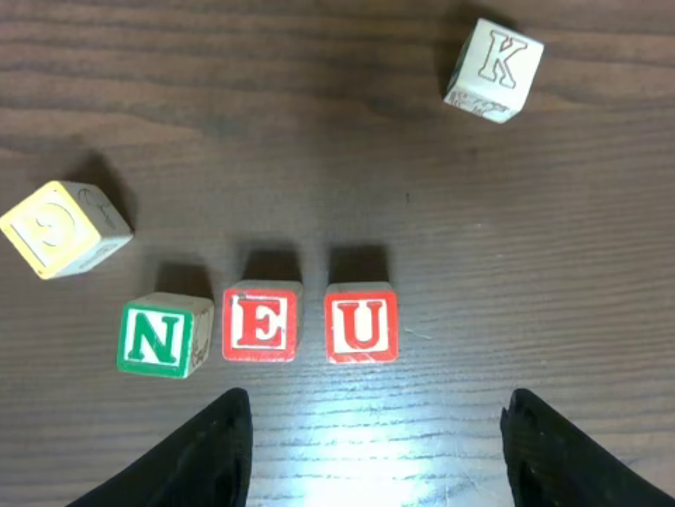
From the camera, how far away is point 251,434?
0.101 m

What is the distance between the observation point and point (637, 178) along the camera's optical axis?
21.3cm

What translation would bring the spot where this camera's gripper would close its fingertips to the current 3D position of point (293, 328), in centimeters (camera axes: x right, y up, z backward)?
(-2.5, 0.2, -9.8)

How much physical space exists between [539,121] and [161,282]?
0.197 meters

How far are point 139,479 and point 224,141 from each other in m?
0.177

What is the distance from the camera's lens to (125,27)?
216 millimetres

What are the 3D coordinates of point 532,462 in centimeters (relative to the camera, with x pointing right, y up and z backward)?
(3.1, -3.3, -7.0)

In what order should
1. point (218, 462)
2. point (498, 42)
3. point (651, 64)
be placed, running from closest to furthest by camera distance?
point (218, 462)
point (498, 42)
point (651, 64)

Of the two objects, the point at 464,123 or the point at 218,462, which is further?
the point at 464,123

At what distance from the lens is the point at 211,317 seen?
0.219 meters

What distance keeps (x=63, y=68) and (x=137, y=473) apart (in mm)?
215

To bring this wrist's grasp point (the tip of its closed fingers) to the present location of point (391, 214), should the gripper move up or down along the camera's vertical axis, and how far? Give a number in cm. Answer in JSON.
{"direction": "up", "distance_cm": 5.2}

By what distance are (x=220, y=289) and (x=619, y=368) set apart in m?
0.203

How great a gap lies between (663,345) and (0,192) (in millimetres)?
330

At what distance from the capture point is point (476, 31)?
18.2 centimetres

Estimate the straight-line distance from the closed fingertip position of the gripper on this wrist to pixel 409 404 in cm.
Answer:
13.9

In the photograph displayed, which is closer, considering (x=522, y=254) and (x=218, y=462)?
(x=218, y=462)

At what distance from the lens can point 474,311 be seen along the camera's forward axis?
0.220 metres

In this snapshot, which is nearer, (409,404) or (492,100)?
(492,100)

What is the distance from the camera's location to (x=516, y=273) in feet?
0.715

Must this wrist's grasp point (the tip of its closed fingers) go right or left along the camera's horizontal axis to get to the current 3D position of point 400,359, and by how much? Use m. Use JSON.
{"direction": "right", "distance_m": 0.024}

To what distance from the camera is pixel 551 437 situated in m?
0.071

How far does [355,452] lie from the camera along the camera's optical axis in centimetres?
22.7

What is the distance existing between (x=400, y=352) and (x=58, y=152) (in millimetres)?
186

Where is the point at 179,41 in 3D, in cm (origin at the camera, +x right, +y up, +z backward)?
(-7.2, 9.7, -21.6)

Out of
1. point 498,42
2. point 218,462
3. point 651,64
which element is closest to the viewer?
point 218,462

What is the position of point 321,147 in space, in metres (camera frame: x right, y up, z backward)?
(-0.007, 0.050, -0.217)
